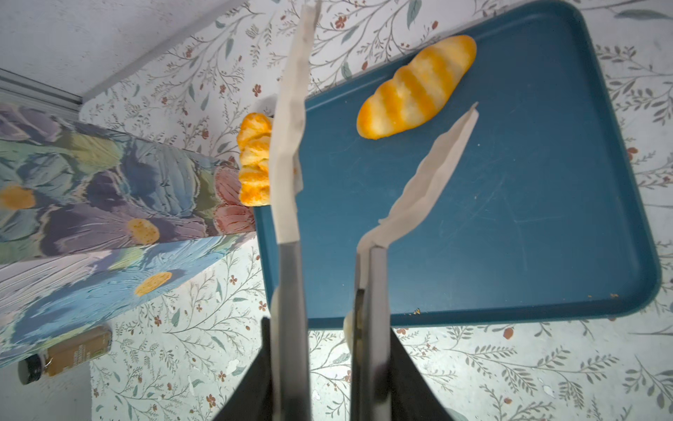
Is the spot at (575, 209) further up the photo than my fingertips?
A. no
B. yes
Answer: B.
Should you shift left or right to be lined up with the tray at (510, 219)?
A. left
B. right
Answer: B.
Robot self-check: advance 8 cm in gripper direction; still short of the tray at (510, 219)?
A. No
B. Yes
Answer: B.
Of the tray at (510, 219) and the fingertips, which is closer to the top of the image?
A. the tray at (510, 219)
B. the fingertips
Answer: A.
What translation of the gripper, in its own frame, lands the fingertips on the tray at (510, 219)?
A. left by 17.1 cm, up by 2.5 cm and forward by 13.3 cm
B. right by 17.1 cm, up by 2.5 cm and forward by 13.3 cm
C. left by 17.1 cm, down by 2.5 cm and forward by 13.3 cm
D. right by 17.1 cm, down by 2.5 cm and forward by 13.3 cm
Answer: D.
